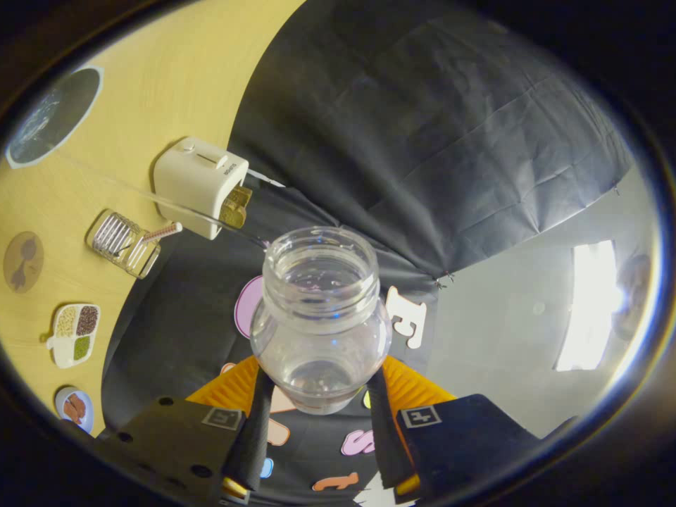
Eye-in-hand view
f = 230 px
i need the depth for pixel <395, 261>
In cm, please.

124.1

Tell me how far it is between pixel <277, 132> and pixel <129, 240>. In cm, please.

74.9

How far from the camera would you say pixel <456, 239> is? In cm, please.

109.8

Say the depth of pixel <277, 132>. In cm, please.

76.7

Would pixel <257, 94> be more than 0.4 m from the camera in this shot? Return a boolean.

true

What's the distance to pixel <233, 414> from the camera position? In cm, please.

5.9

